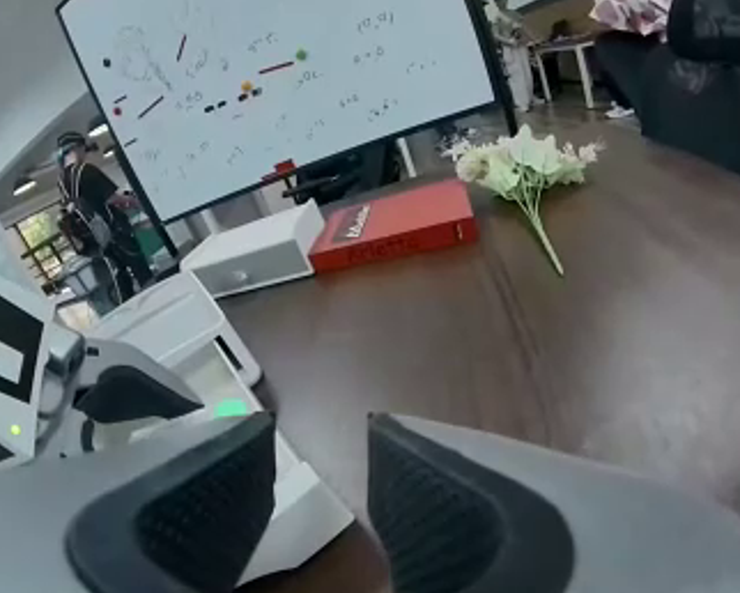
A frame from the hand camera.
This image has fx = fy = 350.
Question: Is it the case that the point at (566,106) is closer to the camera than the point at (237,37)? Yes or no?
Answer: no

Question: Of the point at (348,155) and the point at (550,405), which sits deeper in the scene?
Answer: the point at (348,155)

Question: From the camera, how far is the point at (460,394) (cm)?
Answer: around 28.1 centimeters

Question: Tell me how far into the scene the point at (577,313) sits, measured from the camera. Report lengths in cm.
Answer: around 30.2 centimeters

Question: What is the depth value of the point at (483,384) (cm)?
Answer: around 28.1 centimeters

Question: Distance between the point at (460,394) and the point at (483,384) please
Report lengths in cm.
Answer: around 2.0 centimeters

